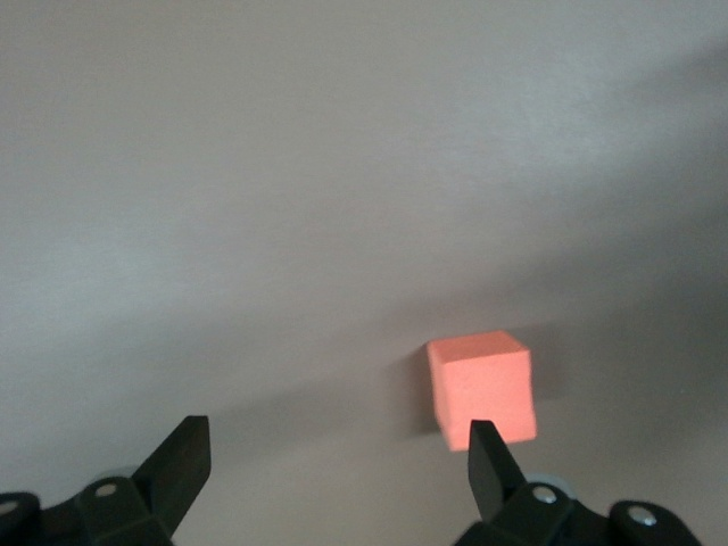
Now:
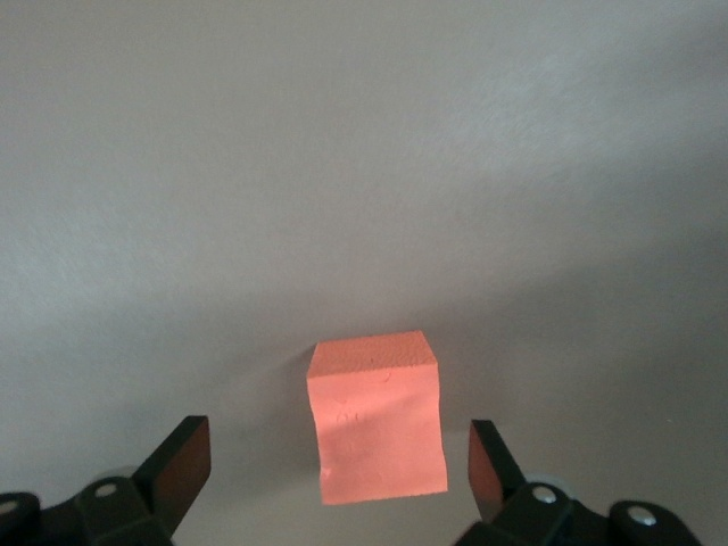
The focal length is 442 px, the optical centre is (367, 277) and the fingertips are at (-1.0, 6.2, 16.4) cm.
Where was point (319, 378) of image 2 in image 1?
[448, 363]
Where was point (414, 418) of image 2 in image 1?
[514, 388]
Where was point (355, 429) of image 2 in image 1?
[473, 397]
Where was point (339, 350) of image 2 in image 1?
[450, 346]
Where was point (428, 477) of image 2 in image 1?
[523, 428]
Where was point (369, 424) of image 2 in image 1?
[483, 394]
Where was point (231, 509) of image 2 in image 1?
[362, 466]
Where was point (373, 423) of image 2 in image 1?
[486, 393]
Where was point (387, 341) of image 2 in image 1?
[482, 338]
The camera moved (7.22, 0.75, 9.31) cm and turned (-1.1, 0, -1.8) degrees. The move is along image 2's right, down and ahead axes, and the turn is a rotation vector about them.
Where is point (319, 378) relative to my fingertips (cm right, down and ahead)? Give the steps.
Same point in image 1: (448, 363)
Lens distortion: small
With the camera's turn undone = (448, 363) rotated by (1.1, 0, 1.8) degrees = (445, 357)
Shift in x = 445 − 319 = 126 px
Pixels from centre = 445 − 367 = 78 px
Depth = (focal length × move right − pixels from centre × move ahead) / shift = (442 × 7.22 − 78 × 9.31) / 126 = (3191.24 − 726.18) / 126 = 2465.06 / 126 = 19.6 cm
Right of the camera = (x − centre x) × depth / focal length = (319 − 367) × 19.6 / 442 = -2.1 cm
Down from the camera = (y − centre y) × depth / focal length = (378 − 277) × 19.6 / 442 = 4.5 cm
From the fingertips = (right, down, depth) − fingertips = (-2.1, 4.5, 19.6) − (-1.0, 6.2, 16.4) = (-1.1, -1.7, 3.2) cm
Between the fingers? no
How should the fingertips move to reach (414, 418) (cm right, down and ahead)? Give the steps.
Same point in image 1: (514, 388)
Lens distortion: small
With the camera's turn undone = (514, 388) rotated by (1.1, 0, 1.8) degrees = (510, 384)
Shift in x = 510 − 414 = 96 px
Pixels from centre = 510 − 367 = 143 px
Depth = (focal length × move right − pixels from centre × move ahead) / shift = (442 × 7.22 − 143 × 9.31) / 96 = (3191.24 − 1331.33) / 96 = 1859.91 / 96 = 19.4 cm
Right of the camera = (x − centre x) × depth / focal length = (414 − 367) × 19.4 / 442 = 2.1 cm
Down from the camera = (y − centre y) × depth / focal length = (418 − 277) × 19.4 / 442 = 6.2 cm
From the fingertips = (right, down, depth) − fingertips = (2.1, 6.2, 19.4) − (-1.0, 6.2, 16.4) = (3.1, 0.0, 3.0) cm
Between the fingers? no
